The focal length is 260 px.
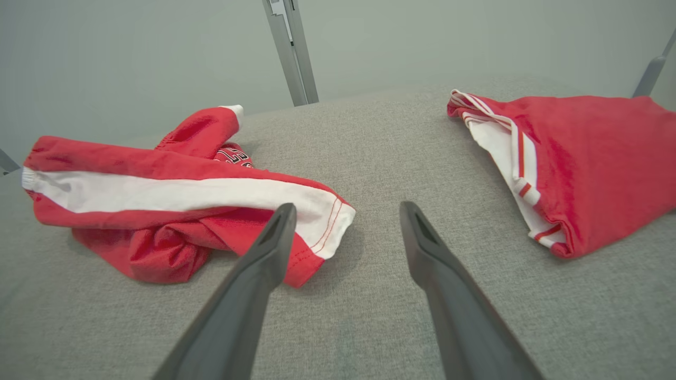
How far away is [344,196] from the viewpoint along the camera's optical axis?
0.748 feet

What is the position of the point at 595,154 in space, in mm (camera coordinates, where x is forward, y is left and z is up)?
(188, -194, 25)

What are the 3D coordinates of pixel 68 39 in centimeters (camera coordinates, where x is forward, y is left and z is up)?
(60.3, 66.9, 37.1)

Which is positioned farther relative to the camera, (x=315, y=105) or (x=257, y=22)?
(x=257, y=22)

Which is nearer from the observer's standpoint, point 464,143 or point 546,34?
point 464,143

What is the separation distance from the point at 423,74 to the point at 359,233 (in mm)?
646

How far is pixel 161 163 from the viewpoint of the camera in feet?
0.70

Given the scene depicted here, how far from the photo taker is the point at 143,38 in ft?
2.02

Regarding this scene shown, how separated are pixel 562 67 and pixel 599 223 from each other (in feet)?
2.59

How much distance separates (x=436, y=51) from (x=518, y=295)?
26.71 inches

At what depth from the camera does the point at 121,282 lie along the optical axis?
19.9cm

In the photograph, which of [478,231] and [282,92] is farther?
[282,92]

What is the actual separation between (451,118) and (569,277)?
202 mm

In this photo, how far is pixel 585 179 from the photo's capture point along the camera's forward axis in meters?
0.17

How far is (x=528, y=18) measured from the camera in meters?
0.62

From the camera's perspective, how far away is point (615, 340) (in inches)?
5.01

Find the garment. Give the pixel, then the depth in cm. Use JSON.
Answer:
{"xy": [159, 206], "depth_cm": 17.9}

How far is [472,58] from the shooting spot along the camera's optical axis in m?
0.68
